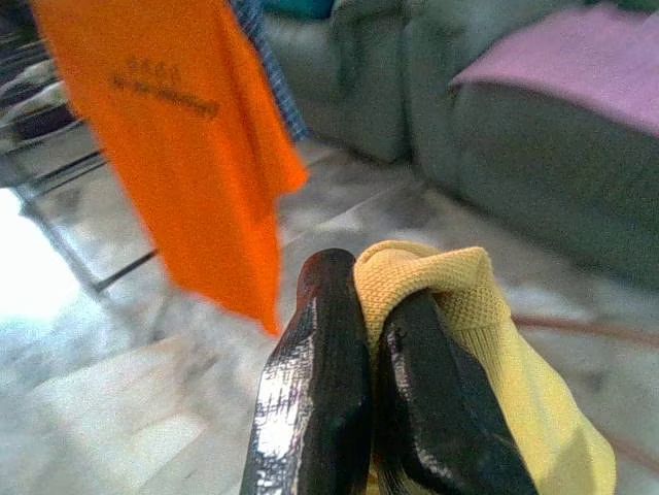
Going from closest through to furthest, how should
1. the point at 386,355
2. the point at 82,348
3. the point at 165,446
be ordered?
the point at 386,355, the point at 165,446, the point at 82,348

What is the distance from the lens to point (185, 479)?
2.568 ft

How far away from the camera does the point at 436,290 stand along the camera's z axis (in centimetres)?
7.8

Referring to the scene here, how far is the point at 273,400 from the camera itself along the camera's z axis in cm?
5.9

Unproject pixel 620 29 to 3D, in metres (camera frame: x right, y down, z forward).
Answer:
(0.621, -0.467, 0.882)

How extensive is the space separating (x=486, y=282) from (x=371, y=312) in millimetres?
32

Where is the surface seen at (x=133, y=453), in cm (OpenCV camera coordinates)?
(-39.8, 41.3, 82.6)

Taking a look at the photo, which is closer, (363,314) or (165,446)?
(363,314)

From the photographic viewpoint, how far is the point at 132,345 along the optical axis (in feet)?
3.27

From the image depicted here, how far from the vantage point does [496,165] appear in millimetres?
981

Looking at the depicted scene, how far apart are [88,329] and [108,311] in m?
0.06

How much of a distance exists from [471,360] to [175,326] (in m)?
1.06

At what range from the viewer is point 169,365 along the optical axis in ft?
3.11

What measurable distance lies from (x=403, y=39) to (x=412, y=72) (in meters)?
0.08

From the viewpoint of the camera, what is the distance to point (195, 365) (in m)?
0.94

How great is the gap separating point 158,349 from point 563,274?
3.274 ft

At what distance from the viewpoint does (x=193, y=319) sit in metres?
1.03

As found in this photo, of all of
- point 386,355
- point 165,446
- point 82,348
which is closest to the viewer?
point 386,355

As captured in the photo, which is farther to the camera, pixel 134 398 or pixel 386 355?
pixel 134 398

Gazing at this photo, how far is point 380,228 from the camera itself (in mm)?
1194

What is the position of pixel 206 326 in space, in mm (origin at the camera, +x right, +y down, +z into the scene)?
(-306, 194, 1012)

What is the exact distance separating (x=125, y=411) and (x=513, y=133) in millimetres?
1025

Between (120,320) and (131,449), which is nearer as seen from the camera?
(131,449)
